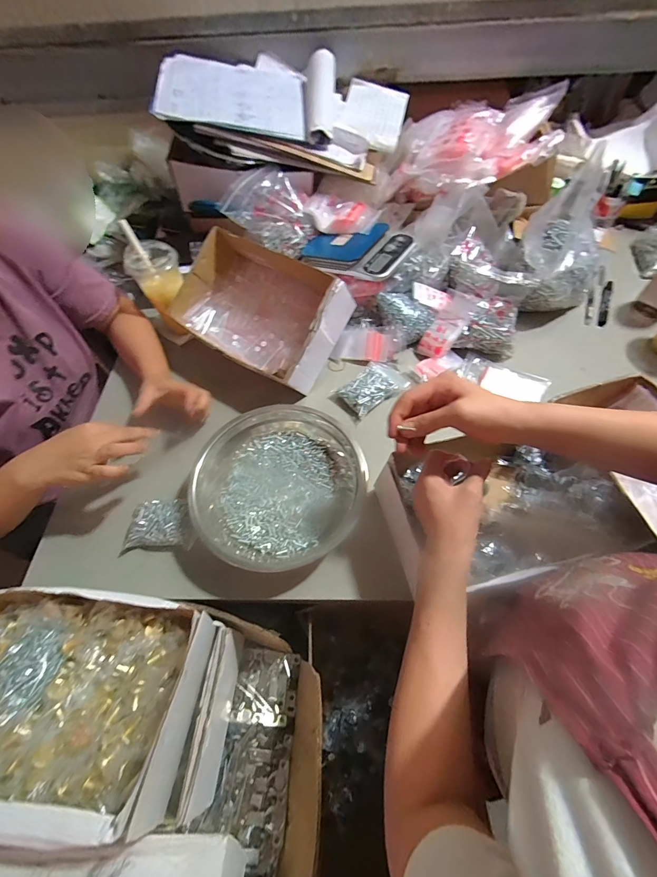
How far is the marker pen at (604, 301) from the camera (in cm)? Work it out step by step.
Opposite edges: (609, 280), (600, 327)
True span across the view ≈ 10.1 cm
Apparent span = sqrt((609 - 600)^2 + (327 - 280)^2) = 48 px
Focal length ≈ 350 px
Distance from the camera = focal length * true span / apparent span = 350 * 10.1 / 48 = 73.6 cm
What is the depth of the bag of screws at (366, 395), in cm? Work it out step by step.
Opposite edges: (345, 410), (396, 369)
True span across the view ≈ 12.3 cm
Apparent span = sqrt((396 - 345)^2 + (410 - 369)^2) = 65 px
Distance from the camera = focal length * true span / apparent span = 350 * 12.3 / 65 = 66.2 cm
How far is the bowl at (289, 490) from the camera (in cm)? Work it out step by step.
Opposite edges: (187, 488), (366, 488)
True span across the view ≈ 26.9 cm
Apparent span = 366 - 187 = 179 px
Distance from the camera = focal length * true span / apparent span = 350 * 26.9 / 179 = 52.6 cm
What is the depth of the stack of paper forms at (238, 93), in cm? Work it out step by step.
Opposite edges: (155, 84), (304, 108)
True span across the view ≈ 29.1 cm
Apparent span = sqrt((304 - 155)^2 + (108 - 84)^2) = 151 px
Distance from the camera = focal length * true span / apparent span = 350 * 29.1 / 151 = 67.5 cm
